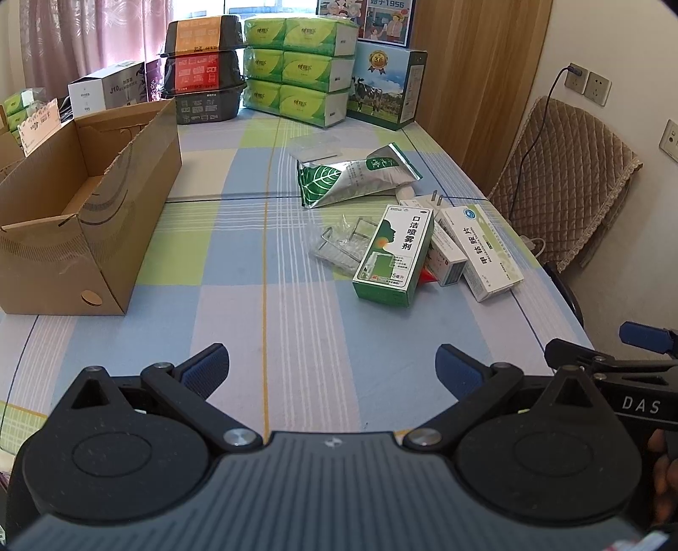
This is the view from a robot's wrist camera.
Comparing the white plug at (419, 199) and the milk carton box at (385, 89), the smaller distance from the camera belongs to the white plug.
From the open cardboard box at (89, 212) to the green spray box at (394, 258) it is 29 cm.
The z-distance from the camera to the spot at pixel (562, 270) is 71 cm.
